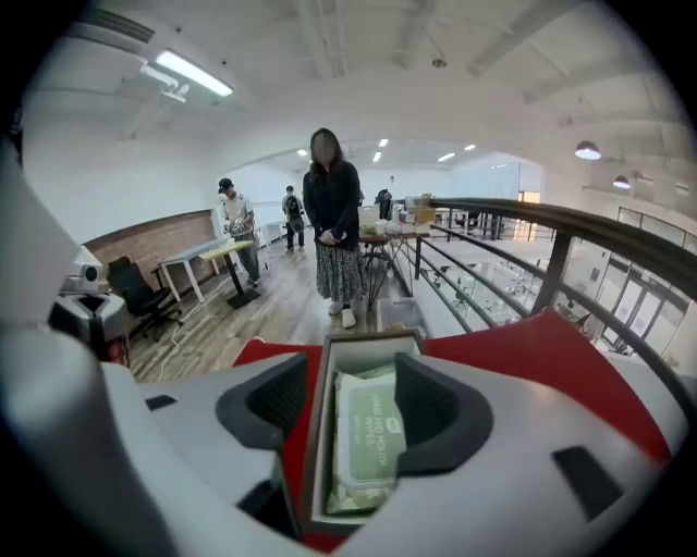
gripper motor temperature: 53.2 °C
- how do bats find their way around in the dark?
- most bats use echolocation, making high-pitched sounds and listening for the echoes.
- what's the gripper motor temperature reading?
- 53.2 °C
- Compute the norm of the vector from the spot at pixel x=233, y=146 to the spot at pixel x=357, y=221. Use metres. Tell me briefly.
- Close to 3.47 m.
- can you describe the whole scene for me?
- it's a fisheye view of a bright, white-walled upper floor with wood-look flooring and a dark railing overlooking a lower level. up close, two dark gripper pads are around an open box with a green pack of hand and mouth wipes in it, over a red surface. a few people are standing further back near some tables, and there's a black office chair on the left.
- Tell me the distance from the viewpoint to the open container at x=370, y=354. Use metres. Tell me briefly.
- Approximately 0.19 m.
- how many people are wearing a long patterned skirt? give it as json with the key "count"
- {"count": 1}
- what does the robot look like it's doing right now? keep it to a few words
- gripping a box of wipes
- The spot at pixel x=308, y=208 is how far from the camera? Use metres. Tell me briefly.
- Roughly 1.19 m.
